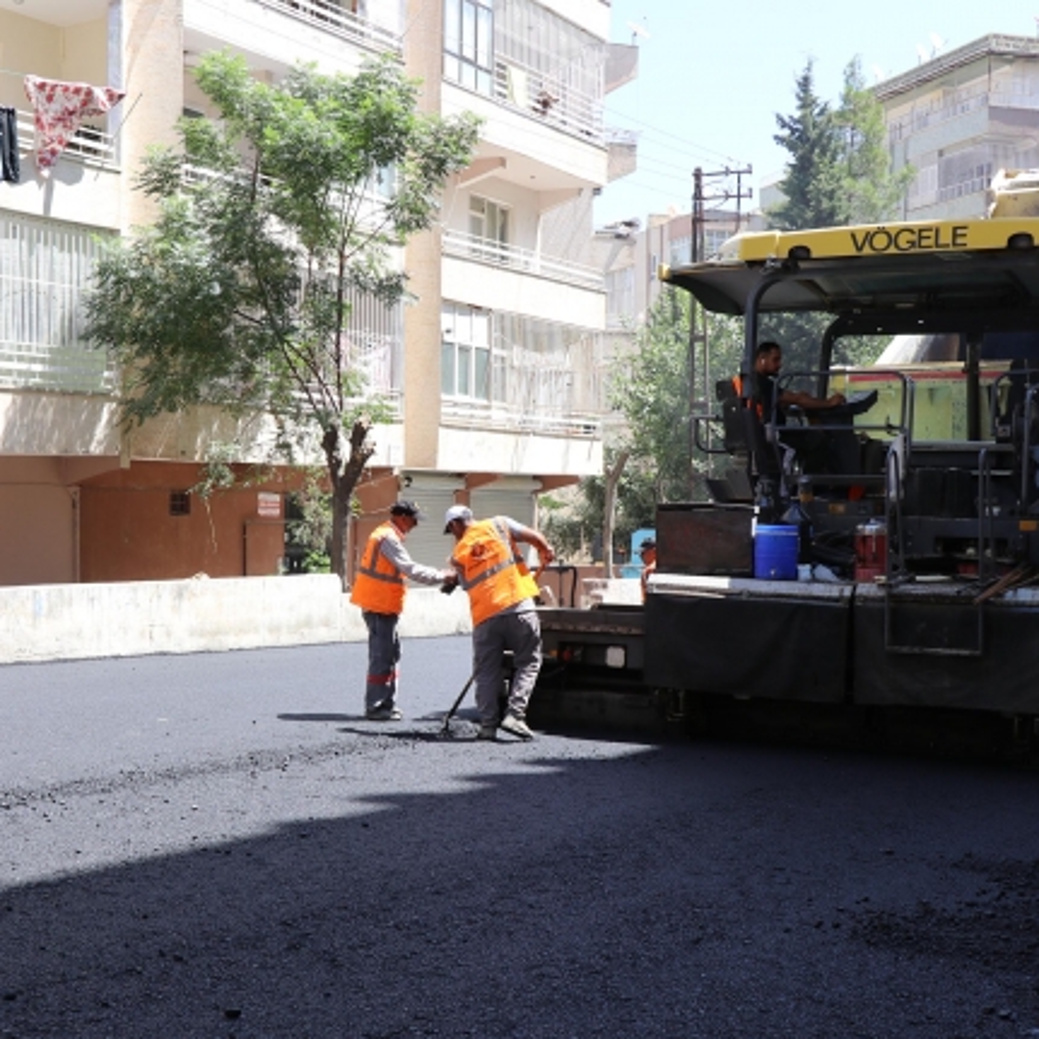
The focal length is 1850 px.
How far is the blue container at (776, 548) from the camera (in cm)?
998.4
